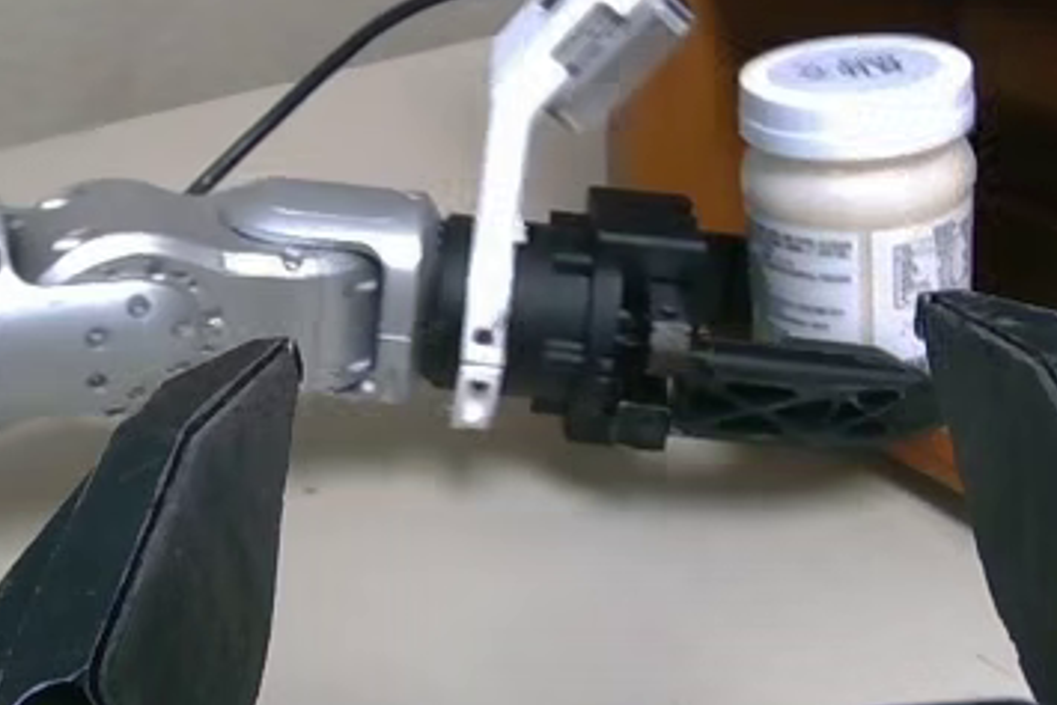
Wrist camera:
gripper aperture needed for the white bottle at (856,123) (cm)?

5.3 cm

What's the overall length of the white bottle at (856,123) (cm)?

7.9 cm

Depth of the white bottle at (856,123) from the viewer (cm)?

26.5 cm

